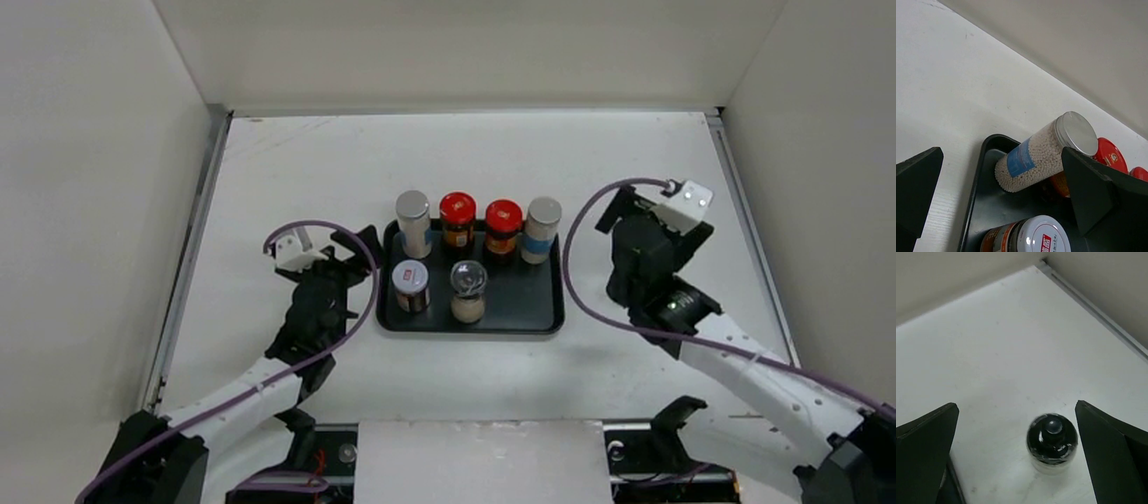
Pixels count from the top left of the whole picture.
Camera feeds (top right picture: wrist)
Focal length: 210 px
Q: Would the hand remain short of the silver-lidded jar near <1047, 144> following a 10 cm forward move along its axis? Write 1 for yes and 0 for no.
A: 0
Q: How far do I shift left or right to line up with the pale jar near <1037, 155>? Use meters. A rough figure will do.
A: 0.04 m to the right
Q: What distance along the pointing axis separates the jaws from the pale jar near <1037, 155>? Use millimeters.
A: 51 mm
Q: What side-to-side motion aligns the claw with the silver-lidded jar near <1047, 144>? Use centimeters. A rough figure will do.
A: 5 cm to the right
